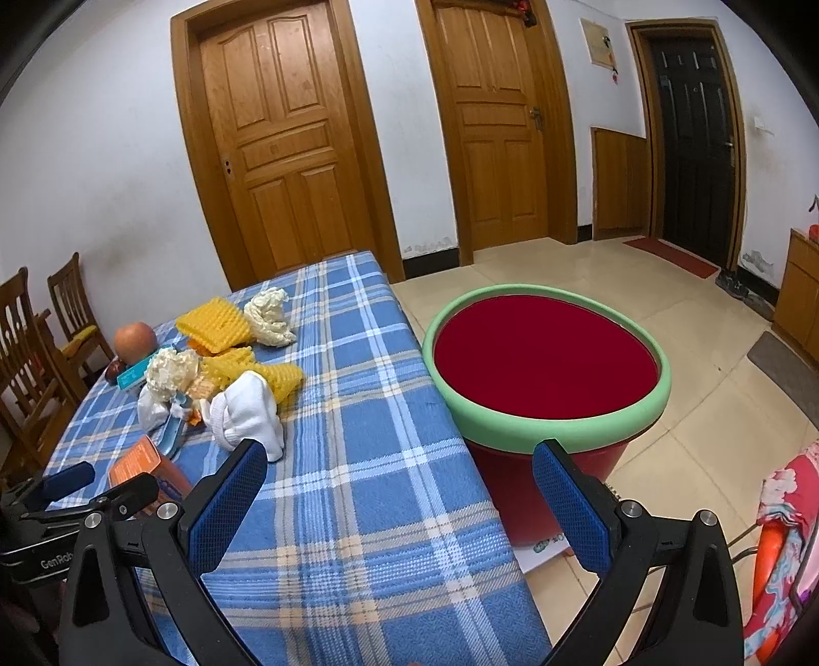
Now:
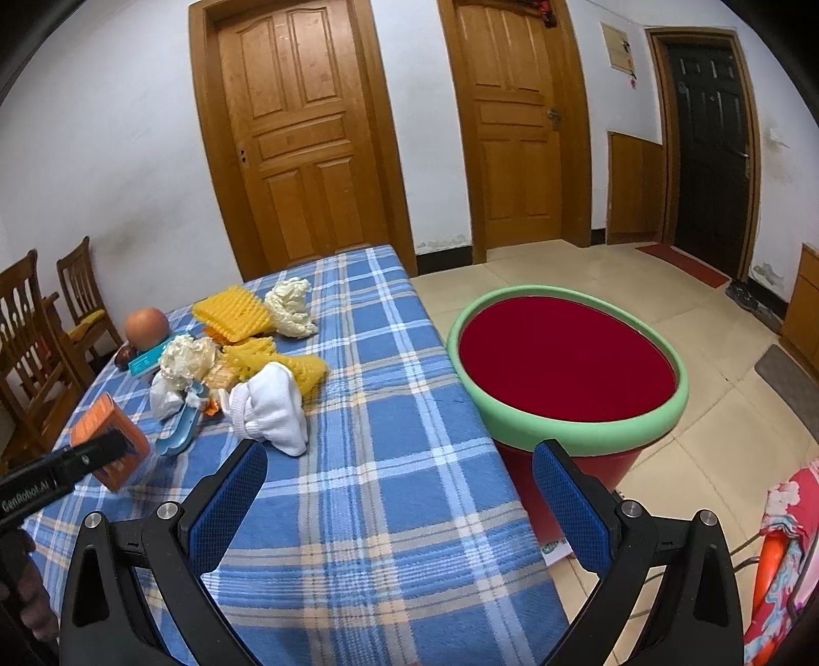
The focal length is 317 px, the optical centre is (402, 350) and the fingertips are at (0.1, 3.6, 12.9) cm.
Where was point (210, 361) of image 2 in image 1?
[193, 372]
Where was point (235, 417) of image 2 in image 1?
[215, 425]
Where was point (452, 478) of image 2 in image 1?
[421, 480]
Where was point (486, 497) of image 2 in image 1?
[456, 498]
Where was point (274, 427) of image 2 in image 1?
[250, 434]
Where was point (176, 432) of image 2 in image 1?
[163, 442]
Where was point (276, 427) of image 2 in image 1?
[252, 434]
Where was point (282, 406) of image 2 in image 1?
[257, 413]
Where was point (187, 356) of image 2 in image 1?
[170, 369]
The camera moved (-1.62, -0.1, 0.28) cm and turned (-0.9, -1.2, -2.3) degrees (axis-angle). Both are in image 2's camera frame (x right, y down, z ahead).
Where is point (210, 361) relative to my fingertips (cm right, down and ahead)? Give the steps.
In image 1: (193, 372)
Lens distortion: too large to triangulate
Estimated depth: about 26.6 cm
Right of the camera: about -18.6 cm
Down from the camera: about 1.1 cm
Offset = (right, down, depth) - fingertips = (-18.6, 1.1, 26.6) - (0.1, 3.6, 12.9) = (-18.7, -2.5, 13.7) cm
Between the fingers? no
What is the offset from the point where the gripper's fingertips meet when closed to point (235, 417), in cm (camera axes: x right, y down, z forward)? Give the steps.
In image 1: (215, 425)
Lens distortion: too large to triangulate
Estimated depth: about 18.9 cm
Right of the camera: about -11.2 cm
Down from the camera: about 4.5 cm
Offset = (right, down, depth) - fingertips = (-11.2, 4.5, 18.9) - (0.1, 3.6, 12.9) = (-11.3, 0.9, 6.0) cm
Between the fingers? no
